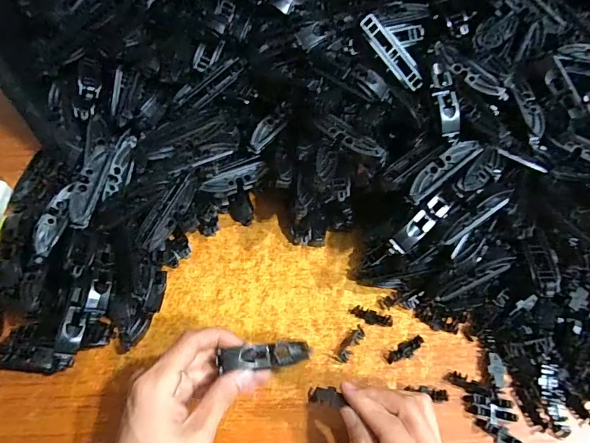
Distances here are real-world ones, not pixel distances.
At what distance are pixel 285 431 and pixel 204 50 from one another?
33.4 centimetres

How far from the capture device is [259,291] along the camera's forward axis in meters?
0.370

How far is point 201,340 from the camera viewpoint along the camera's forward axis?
0.893 ft

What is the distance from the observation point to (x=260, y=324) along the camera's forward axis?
354 mm

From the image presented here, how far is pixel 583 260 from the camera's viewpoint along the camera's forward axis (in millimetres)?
342

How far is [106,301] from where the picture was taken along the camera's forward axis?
0.323 metres

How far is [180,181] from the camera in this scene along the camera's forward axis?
1.138 ft

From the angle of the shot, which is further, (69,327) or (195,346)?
(69,327)

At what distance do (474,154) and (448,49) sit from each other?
11.2cm

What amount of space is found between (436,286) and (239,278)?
17.6cm

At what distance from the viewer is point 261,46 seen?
0.369m

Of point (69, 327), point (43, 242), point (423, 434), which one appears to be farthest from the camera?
point (43, 242)

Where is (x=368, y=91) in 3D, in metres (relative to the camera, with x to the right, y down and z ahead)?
(0.064, -0.112, 0.346)

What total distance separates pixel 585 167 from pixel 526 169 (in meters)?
0.049

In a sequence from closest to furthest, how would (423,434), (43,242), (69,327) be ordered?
1. (423,434)
2. (69,327)
3. (43,242)

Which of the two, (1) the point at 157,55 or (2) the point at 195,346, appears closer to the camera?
(2) the point at 195,346

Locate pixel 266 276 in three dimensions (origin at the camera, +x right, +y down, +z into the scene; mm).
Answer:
(-27, 52, 379)

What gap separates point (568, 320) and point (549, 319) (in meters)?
0.014

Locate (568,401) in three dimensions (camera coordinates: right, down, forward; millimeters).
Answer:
(212, 139, 311)

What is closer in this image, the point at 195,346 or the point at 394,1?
the point at 195,346

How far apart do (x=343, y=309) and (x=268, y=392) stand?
0.311 feet

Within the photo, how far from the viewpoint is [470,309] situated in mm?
348

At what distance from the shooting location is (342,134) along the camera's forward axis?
1.114 feet
